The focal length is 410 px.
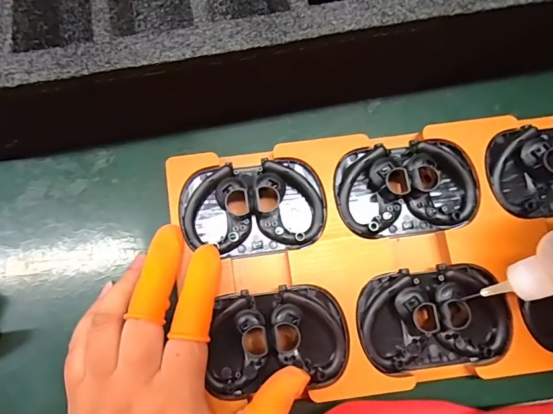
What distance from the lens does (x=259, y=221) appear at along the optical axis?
0.260 metres

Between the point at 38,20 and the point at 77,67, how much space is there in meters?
0.057

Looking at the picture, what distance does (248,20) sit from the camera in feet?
0.665

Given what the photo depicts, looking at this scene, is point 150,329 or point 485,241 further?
point 485,241

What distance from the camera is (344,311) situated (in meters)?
0.244

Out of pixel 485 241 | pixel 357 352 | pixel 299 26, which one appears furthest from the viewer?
pixel 485 241

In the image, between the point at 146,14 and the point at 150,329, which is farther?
the point at 146,14

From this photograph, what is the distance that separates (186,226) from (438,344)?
169mm

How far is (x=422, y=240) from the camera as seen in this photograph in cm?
26.9

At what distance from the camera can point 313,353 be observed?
248 millimetres

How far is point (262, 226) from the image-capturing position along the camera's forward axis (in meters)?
0.258

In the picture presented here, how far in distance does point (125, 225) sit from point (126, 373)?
0.315 feet

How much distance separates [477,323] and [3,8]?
12.45 inches

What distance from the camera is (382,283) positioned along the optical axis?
250 millimetres

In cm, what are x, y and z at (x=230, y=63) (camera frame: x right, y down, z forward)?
(-2.4, -7.3, 20.5)

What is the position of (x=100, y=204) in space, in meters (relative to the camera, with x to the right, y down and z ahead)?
(-0.117, -0.002, 0.263)

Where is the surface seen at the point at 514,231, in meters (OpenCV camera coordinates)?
(0.145, 0.015, 0.259)

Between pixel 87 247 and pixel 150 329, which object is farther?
pixel 87 247

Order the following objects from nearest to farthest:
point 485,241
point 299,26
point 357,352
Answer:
point 299,26
point 357,352
point 485,241

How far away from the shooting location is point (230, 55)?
201 mm

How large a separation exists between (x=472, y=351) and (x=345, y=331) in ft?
0.248

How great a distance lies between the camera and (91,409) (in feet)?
0.668

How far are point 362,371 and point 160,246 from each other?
0.447ft
